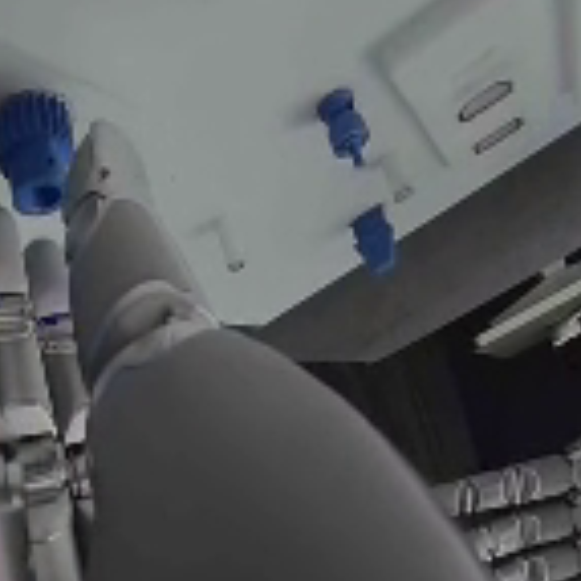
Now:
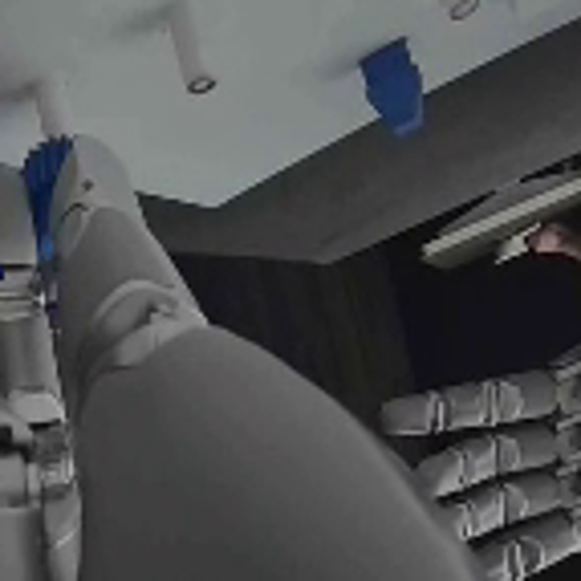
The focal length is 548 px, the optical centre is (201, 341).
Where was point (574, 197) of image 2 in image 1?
out of view
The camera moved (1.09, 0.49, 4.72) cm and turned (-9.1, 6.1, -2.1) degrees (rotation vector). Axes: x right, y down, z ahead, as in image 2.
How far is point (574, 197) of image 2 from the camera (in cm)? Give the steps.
Match in image 1: out of view, so can't triangulate
Depth by eye ≈ 159.9 cm
